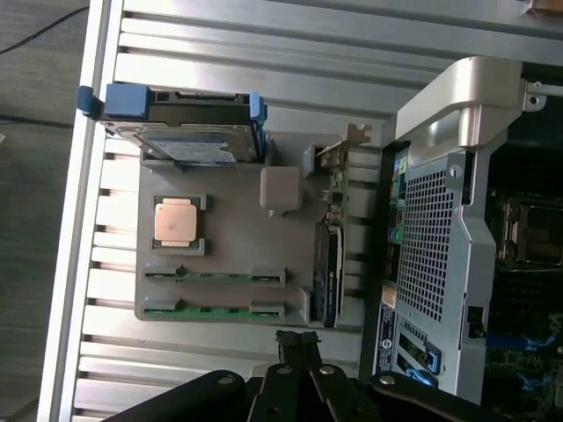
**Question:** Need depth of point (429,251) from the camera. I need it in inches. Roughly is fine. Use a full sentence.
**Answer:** Point (429,251) is at a depth of 11in.

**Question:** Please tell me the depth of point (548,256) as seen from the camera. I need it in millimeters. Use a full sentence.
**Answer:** The depth of point (548,256) is 365mm.

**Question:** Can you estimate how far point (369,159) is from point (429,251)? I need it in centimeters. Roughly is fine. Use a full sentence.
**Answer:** The distance from point (429,251) to point (369,159) is 15cm.

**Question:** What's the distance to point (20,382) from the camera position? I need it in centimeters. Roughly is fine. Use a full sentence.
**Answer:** Point (20,382) is at a depth of 119cm.

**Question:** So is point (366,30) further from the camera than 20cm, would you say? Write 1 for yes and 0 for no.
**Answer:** 1

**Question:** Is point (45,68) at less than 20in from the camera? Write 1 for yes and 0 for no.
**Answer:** 0

